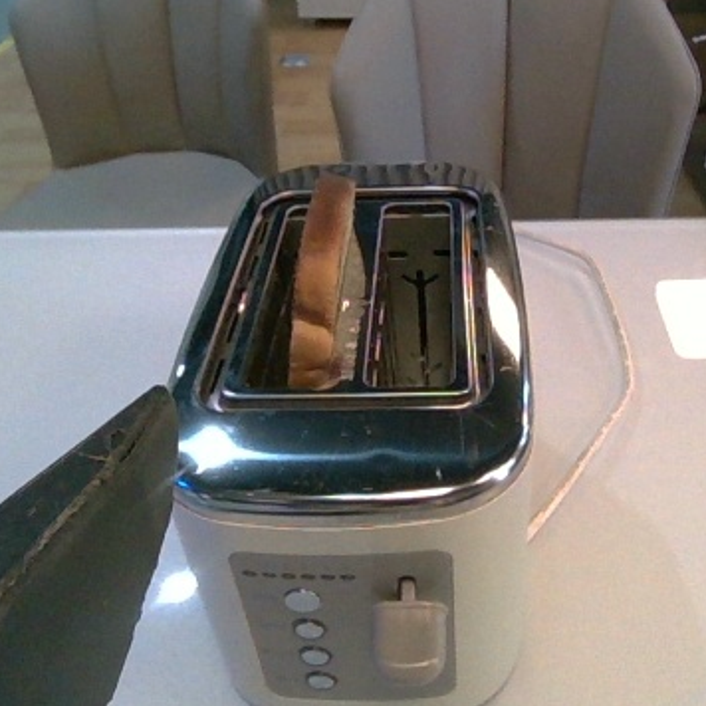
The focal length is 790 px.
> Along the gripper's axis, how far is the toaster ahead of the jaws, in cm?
Ignoring sideways offset, the toaster is ahead of the fingertips along the gripper's axis by 11.5 centimeters.
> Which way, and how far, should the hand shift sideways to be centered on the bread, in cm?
To line the gripper up with the bread, it needs to move 5.8 centimeters left.
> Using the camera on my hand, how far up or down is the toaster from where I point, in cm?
To line the gripper up with the toaster in its own frame, it must move 15.1 centimeters down.
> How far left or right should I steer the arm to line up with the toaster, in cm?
The left/right gap between the gripper fingers and the toaster measures 3.8 centimeters left.
